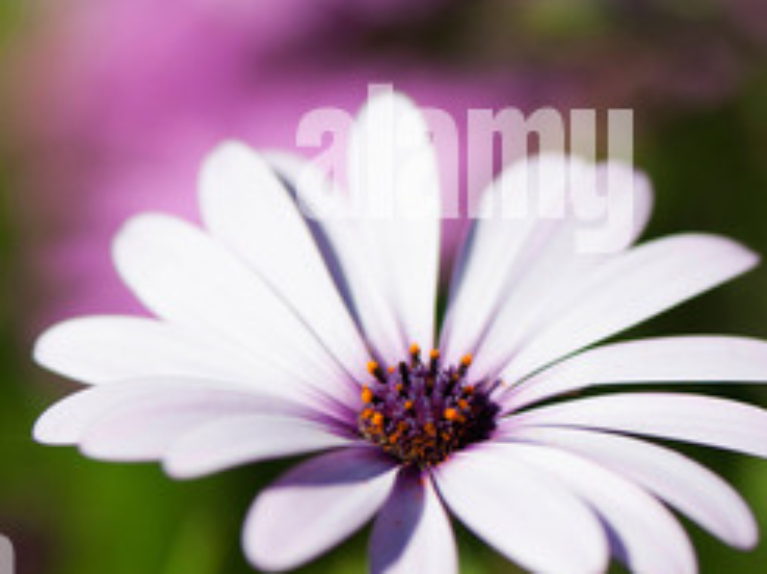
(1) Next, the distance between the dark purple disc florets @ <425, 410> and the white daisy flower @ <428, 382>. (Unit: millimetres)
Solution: 4 millimetres
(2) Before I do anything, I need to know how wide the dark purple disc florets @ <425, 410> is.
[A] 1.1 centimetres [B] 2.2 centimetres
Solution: A
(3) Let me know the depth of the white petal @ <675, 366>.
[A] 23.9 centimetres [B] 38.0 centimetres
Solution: A
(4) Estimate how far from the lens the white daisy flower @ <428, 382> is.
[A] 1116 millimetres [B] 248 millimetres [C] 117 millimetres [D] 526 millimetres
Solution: B
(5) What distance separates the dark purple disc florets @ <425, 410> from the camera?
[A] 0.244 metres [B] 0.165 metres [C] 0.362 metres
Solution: A
